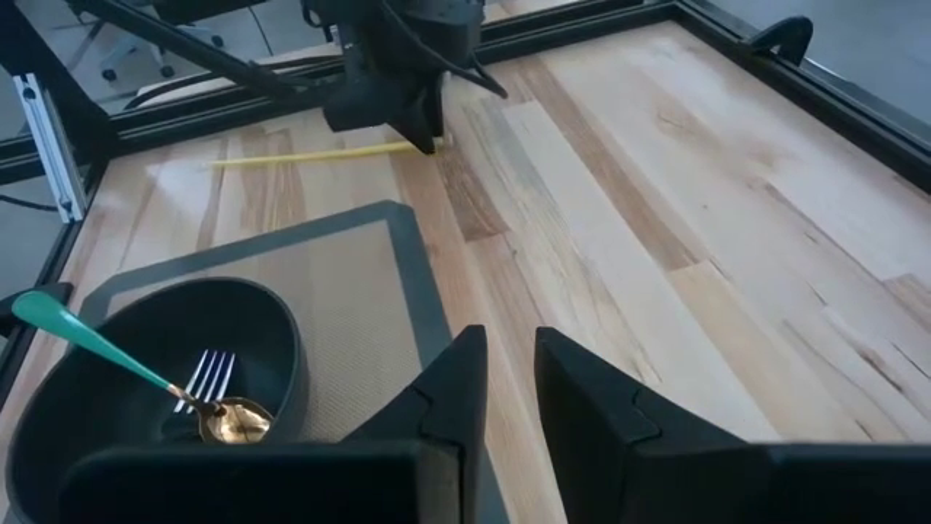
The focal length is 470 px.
**From the camera's perspective, if the gripper moves sideways to knock the green-handled utensil seen at (88, 342) aside, is the gripper side farthest from the green-handled utensil seen at (88, 342) its left or right?**
right

**Which vertical rule-of-thirds line is the green-handled utensil seen at (88, 342) nearer to: right or left?**
left

